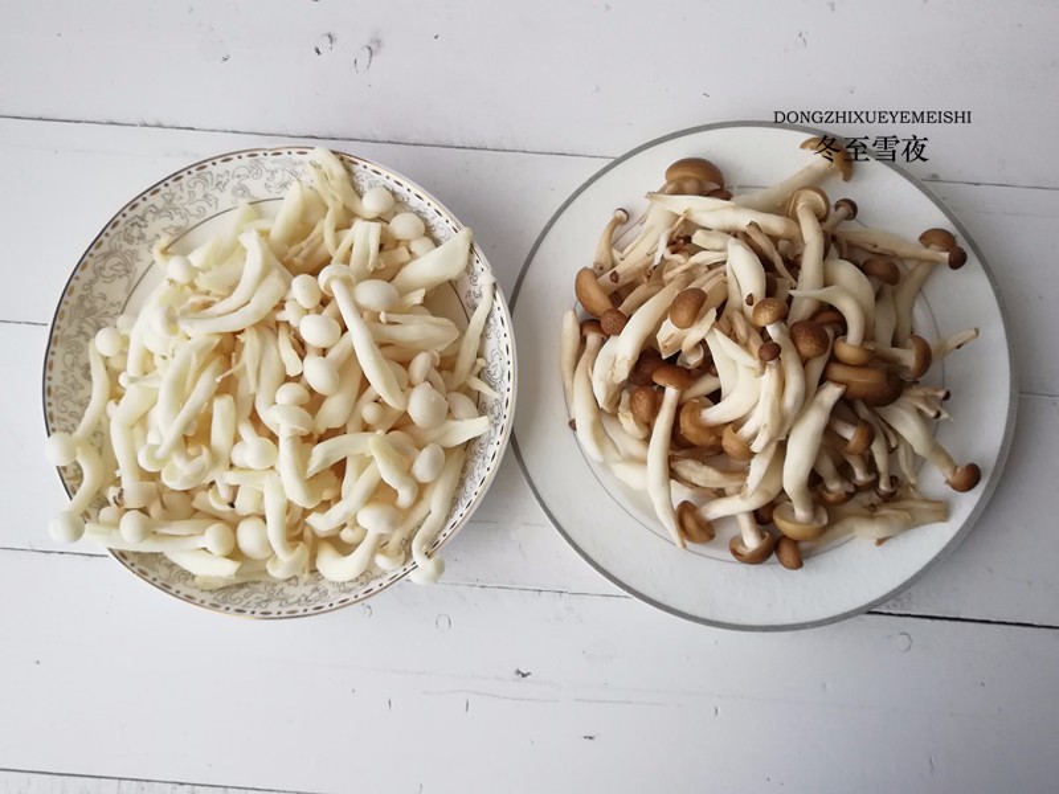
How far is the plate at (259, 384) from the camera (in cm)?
35.3
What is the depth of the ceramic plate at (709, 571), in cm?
35.8
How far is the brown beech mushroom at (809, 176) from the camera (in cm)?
35.2
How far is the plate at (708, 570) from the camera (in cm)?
35.8
